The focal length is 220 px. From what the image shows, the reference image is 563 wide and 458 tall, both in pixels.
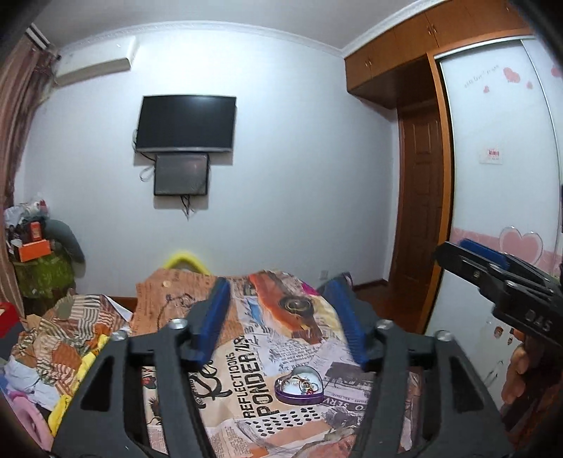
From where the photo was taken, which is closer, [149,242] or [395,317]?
[149,242]

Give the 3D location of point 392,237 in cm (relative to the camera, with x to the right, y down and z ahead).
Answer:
(119.4, 11.4, 212.4)

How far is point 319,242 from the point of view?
1.87m

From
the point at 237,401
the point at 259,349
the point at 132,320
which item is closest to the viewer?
the point at 237,401

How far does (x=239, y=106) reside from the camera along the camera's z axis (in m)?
1.44

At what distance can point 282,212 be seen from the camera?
5.557ft

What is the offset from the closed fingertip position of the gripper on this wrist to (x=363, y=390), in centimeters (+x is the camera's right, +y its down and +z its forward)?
(16.6, 29.7, 19.3)

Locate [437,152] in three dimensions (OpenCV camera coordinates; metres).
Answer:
(1.418, -0.679, 1.506)

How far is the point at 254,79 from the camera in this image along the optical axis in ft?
4.69

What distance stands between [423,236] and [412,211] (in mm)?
276

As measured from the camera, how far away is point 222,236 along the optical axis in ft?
5.11

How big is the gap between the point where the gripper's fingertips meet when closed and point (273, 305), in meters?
0.79

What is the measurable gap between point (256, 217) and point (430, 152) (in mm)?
1702

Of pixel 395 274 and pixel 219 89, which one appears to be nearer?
pixel 219 89

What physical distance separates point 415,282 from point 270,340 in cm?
183.4

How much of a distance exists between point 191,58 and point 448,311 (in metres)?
2.54

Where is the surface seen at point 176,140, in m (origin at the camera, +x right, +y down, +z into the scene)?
(-0.715, -0.582, 1.253)

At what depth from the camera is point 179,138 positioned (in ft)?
4.13

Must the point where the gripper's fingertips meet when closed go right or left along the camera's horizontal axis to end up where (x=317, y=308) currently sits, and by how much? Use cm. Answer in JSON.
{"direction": "right", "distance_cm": 14.8}

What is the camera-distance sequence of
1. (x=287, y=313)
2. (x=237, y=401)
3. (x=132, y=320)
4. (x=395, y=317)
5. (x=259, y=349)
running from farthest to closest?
(x=395, y=317) > (x=287, y=313) > (x=132, y=320) > (x=259, y=349) > (x=237, y=401)

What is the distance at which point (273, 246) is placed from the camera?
1.72 meters

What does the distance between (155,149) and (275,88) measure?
3.417ft

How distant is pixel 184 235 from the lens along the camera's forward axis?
145.2 cm

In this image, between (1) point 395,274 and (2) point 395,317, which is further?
(1) point 395,274

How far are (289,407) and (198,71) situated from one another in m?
1.93

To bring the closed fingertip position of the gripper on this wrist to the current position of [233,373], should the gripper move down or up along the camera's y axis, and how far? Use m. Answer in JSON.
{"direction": "down", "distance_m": 0.287}

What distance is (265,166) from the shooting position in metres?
1.59
